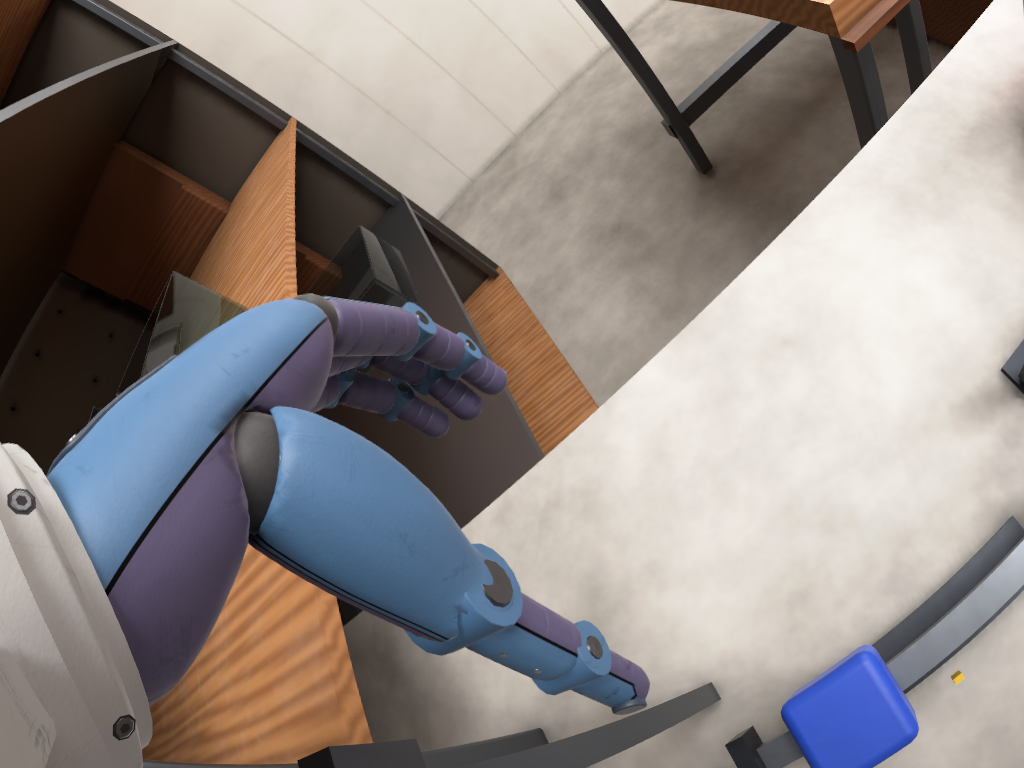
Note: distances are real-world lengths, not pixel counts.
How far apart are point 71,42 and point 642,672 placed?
1.78 meters

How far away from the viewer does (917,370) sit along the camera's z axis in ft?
0.97

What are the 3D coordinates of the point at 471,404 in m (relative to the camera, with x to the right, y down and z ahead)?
(-0.018, 0.009, 0.225)

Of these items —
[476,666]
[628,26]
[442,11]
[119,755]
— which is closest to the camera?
[119,755]

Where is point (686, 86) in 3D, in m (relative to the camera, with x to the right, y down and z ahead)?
(0.695, -1.185, 1.725)

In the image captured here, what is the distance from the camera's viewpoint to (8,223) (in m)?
0.50

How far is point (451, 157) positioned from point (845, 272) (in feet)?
7.55

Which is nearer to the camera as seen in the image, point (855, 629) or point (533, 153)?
point (855, 629)

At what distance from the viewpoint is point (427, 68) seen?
1.99m

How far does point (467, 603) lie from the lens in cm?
9.7

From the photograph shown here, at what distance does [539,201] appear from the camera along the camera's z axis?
204.0 cm

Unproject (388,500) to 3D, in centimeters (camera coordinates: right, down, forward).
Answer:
(-2.2, 2.1, 8.8)

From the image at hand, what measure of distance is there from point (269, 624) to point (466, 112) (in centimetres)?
238.2

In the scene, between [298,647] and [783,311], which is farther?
[783,311]

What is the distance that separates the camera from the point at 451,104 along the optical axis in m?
2.15

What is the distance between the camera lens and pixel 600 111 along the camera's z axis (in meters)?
2.02

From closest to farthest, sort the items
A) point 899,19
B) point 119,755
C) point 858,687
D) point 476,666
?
point 119,755 < point 858,687 < point 476,666 < point 899,19

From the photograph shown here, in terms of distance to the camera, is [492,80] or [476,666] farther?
[492,80]

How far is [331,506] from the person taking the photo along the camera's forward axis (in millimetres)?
81

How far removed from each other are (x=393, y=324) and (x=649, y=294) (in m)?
1.44

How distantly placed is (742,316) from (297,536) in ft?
1.37

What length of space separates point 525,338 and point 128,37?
62.25 inches

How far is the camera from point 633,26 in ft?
6.99
